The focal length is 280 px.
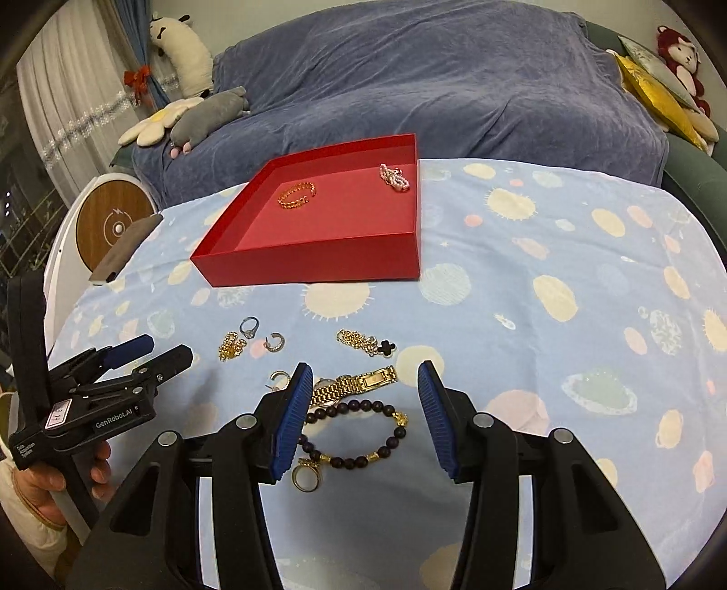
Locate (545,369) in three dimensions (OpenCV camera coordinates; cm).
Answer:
(12.9, 5.3, 16.4)

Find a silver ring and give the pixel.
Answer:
[250,327]

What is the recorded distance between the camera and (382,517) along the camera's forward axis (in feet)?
0.42

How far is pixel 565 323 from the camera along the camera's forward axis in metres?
0.18

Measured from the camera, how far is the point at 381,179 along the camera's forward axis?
0.36m

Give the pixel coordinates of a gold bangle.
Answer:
(298, 194)

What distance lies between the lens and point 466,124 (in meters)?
0.65

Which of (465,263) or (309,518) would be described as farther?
(465,263)

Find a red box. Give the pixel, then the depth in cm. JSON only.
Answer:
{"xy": [314, 266], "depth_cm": 24.4}

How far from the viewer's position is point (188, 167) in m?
0.91

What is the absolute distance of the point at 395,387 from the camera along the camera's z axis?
0.605ft

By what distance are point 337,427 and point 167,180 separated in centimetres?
132.6

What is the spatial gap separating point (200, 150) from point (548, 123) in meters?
1.26

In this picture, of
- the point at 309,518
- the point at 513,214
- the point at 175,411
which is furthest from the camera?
the point at 513,214

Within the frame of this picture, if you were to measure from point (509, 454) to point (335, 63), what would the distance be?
52.23 inches

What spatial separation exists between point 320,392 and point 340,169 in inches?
13.45

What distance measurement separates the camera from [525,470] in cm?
6.2

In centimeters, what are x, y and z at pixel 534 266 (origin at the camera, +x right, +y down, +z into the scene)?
(15.5, -2.6, 22.1)

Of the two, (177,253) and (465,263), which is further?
(177,253)

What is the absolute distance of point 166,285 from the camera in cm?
32.5
